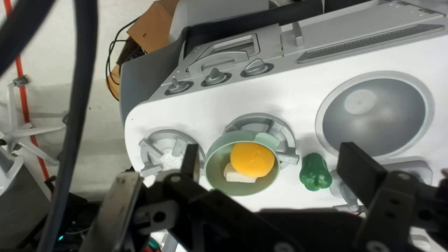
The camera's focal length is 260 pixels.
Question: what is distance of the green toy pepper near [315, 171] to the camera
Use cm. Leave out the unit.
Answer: 41.0

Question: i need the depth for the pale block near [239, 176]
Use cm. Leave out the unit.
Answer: 41.5

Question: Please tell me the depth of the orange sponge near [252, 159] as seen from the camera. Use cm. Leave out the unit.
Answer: 37.8

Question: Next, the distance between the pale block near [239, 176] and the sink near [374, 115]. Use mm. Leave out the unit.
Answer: 237

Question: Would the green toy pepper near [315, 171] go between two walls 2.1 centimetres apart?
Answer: No.

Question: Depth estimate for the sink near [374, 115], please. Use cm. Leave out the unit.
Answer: 41.1

